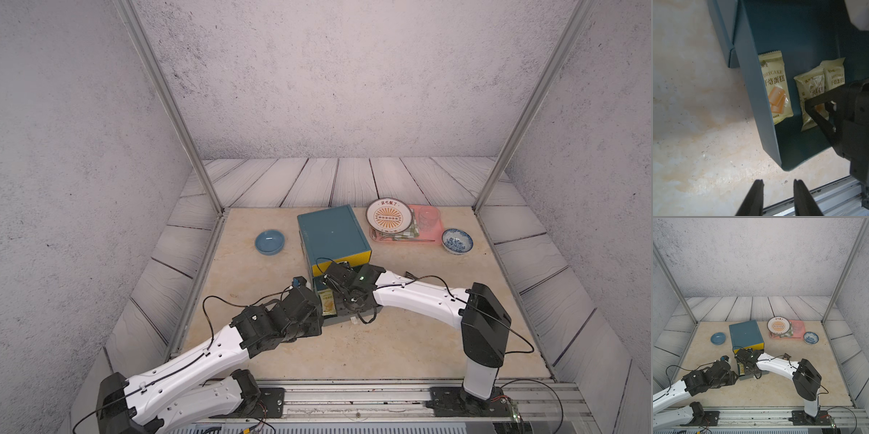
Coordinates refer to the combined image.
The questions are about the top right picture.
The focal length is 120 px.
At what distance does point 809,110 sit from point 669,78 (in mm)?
209

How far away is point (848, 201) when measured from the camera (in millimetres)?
298

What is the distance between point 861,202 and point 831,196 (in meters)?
0.120

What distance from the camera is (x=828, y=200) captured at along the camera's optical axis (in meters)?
0.278

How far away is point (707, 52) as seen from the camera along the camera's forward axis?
0.217 metres

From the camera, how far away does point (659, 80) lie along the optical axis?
19.6 cm

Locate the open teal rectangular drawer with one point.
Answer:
(760, 104)

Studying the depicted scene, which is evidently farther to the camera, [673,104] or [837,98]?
[673,104]

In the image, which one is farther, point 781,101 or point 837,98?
point 781,101

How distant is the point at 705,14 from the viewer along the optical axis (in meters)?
0.220

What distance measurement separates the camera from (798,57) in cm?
16.9

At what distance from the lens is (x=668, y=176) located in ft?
0.629

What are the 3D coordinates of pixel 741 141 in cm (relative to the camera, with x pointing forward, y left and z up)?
(22.5, 3.4, -5.8)

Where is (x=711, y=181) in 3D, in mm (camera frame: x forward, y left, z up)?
(207, 81, -114)

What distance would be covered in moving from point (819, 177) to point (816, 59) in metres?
0.249

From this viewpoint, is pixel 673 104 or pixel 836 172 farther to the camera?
pixel 836 172

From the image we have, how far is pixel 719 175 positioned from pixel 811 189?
0.675ft

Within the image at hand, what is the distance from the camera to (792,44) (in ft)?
0.546
